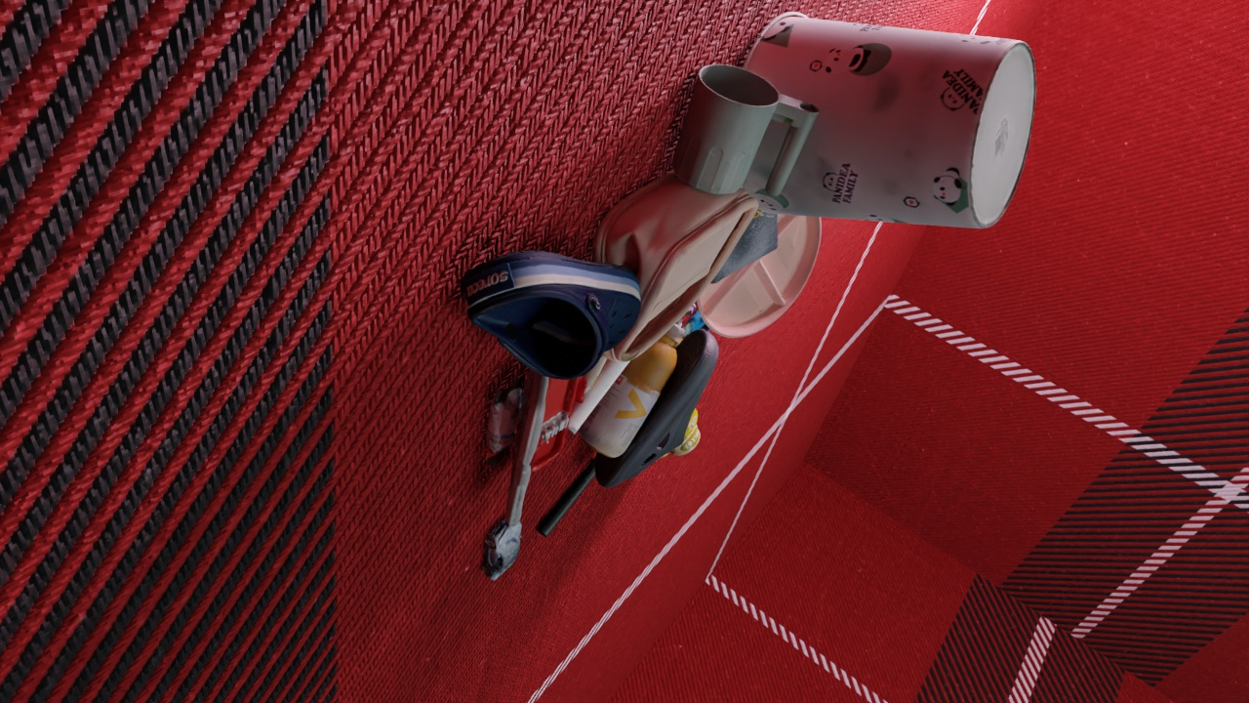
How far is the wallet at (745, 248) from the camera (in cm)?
115.2
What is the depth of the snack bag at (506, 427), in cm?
91.5
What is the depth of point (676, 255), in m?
0.936
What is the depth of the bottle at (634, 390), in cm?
114.7
